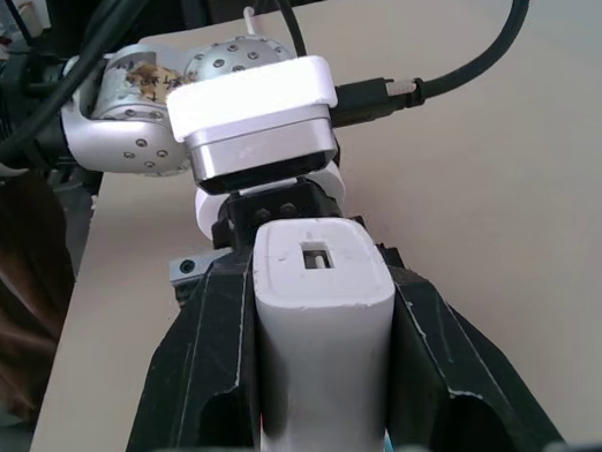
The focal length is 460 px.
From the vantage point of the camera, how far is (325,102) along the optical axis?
0.429 feet

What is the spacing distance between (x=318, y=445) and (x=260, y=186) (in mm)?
94

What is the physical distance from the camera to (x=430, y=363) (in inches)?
2.46

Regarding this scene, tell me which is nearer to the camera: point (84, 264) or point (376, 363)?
point (376, 363)

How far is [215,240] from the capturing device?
18.2 centimetres

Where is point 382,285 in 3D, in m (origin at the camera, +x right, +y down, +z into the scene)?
(0.013, 0.009, 0.074)

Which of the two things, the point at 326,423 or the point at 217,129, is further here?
the point at 217,129

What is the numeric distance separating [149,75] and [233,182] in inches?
4.60

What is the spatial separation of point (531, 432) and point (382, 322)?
0.077ft

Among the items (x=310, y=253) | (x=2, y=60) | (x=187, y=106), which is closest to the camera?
(x=310, y=253)

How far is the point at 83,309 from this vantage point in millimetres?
262

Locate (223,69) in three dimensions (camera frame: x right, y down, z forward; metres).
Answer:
(-0.037, -0.074, 0.214)

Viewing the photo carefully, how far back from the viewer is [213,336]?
0.209 feet

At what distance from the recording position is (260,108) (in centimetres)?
12.6

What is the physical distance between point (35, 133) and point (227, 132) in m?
0.09

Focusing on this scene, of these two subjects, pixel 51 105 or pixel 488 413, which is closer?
pixel 488 413

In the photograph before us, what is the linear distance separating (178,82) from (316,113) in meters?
0.12

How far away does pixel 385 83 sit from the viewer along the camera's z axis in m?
0.15

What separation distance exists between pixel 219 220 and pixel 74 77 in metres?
0.07

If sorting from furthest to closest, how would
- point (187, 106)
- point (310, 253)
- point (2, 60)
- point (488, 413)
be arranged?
point (2, 60) → point (187, 106) → point (310, 253) → point (488, 413)

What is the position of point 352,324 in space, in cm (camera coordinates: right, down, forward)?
(0.8, 1.5, 7.0)

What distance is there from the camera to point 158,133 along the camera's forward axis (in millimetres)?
219

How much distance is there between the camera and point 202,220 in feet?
0.64
